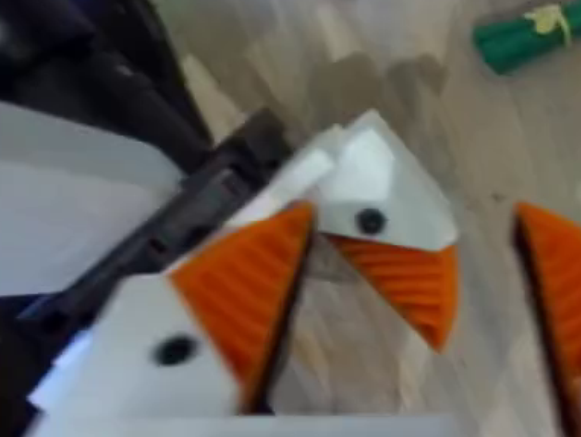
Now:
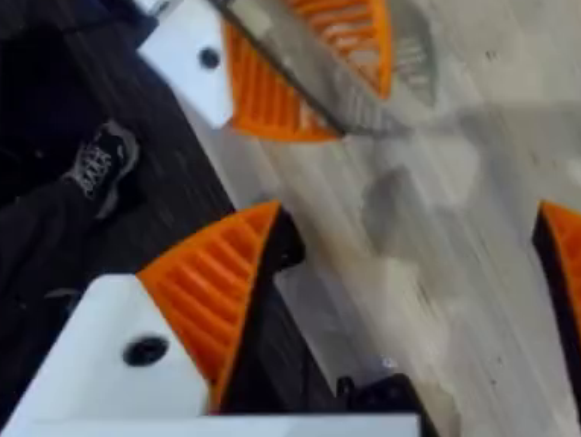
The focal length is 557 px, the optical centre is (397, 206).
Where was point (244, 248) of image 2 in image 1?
on the gripper
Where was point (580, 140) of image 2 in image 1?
hidden
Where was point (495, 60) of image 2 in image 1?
[503, 203]
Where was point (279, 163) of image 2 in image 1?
hidden
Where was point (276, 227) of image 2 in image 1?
on the gripper
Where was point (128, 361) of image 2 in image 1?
on the gripper
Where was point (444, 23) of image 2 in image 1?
[452, 159]
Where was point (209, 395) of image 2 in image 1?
on the gripper
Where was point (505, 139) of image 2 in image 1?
[503, 278]
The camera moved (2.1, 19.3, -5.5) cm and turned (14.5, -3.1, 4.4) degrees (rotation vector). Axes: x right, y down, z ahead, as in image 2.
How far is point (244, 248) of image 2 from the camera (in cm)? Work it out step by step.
Same point in image 1: it moves with the camera, so can't triangulate
Depth by eye ≈ 15.3 cm
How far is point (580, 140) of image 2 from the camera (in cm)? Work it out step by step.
Same point in image 1: hidden, so can't triangulate
Depth by eye ≈ 41.2 cm
